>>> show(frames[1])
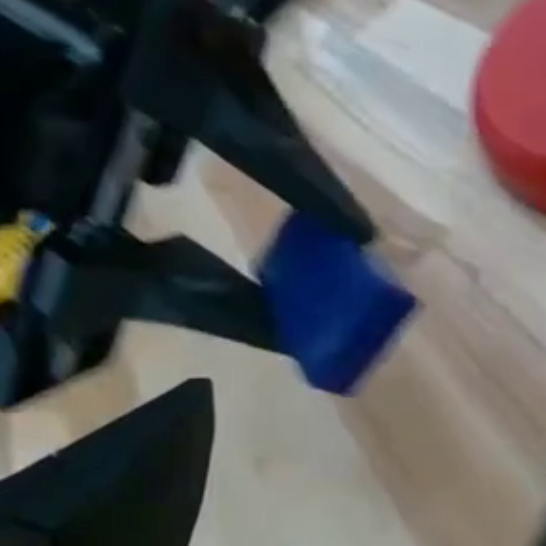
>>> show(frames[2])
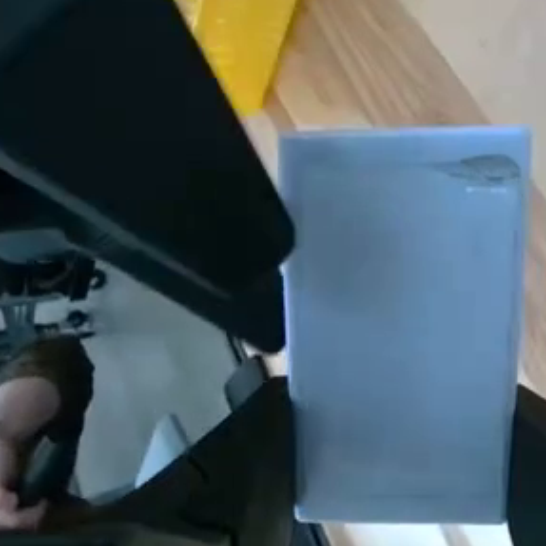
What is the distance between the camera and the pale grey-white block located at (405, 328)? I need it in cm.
Estimated at 8.8 centimetres.
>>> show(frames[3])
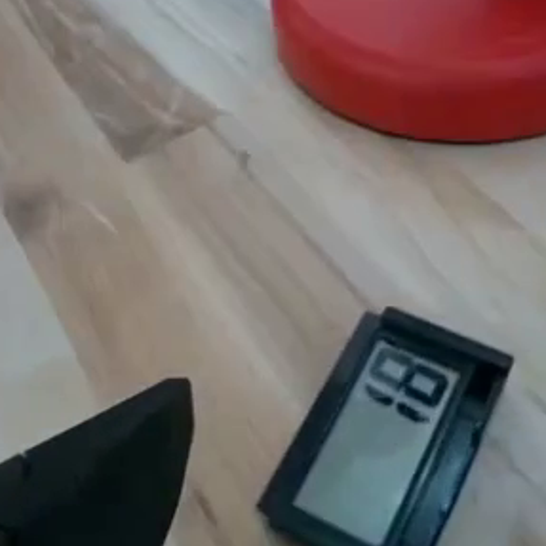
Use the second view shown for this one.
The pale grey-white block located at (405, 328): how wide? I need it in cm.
About 3.3 centimetres across.
